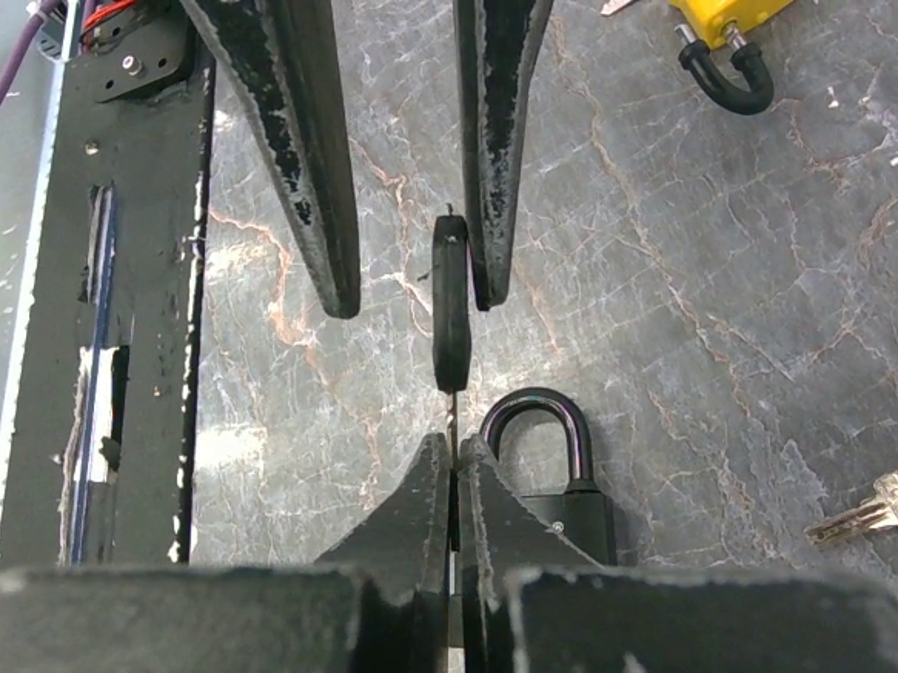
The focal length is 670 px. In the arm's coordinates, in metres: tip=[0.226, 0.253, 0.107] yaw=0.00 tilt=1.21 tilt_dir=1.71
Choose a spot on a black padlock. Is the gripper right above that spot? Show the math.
Black padlock: at (573, 512)
Spot straight below the gripper: (554, 495)
Gap right in the image ~ 0.011 m
Gap up in the image ~ -0.008 m
Image right, in the arm's axes = (cos(yaw), sin(yaw)) = (cos(0.00), sin(0.00)) = (1.000, 0.000)
Image up, in the arm's axes = (-sin(yaw), cos(yaw)) = (0.000, 1.000)
Move = gap right * image right + gap up * image up = 0.011 * (1.000, 0.000) + (-0.008) * (0.000, 1.000) = (0.011, -0.008) m
Target = tip + move = (0.226, 0.253) + (0.011, -0.008) = (0.237, 0.245) m
Length of the move = sqrt(0.011**2 + (-0.008)**2) = 0.014 m
Lined up (within 0.02 m)? 0.014 < 0.02, so yes
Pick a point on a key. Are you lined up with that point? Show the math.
Key: at (895, 508)
Spot straight below the gripper: (554, 495)
Gap right in the image ~ 0.105 m
Gap up in the image ~ -0.009 m
Image right, in the arm's axes = (cos(yaw), sin(yaw)) = (cos(0.00), sin(0.00)) = (1.000, 0.000)
Image up, in the arm's axes = (-sin(yaw), cos(yaw)) = (0.000, 1.000)
Move = gap right * image right + gap up * image up = 0.105 * (1.000, 0.000) + (-0.009) * (0.000, 1.000) = (0.105, -0.009) m
Target = tip + move = (0.226, 0.253) + (0.105, -0.009) = (0.331, 0.244) m
Length of the move = sqrt(0.105**2 + (-0.009)**2) = 0.105 m
Lined up (within 0.02 m)? 0.105 >= 0.02, so no
